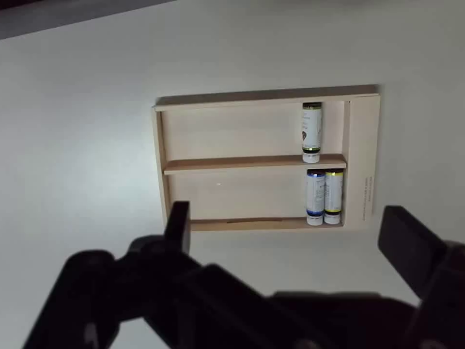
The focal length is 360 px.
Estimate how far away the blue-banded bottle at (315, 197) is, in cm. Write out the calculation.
Actual size: about 8.0 cm
Edges: (315, 169), (315, 225)
Apparent size = 225 - 169 = 56 px
Depth = focal length * actual size / apparent size = 360 * 8.0 / 56 = 51.4 cm
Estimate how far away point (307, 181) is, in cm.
48.2
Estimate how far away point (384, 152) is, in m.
0.48
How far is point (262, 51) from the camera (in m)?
0.45
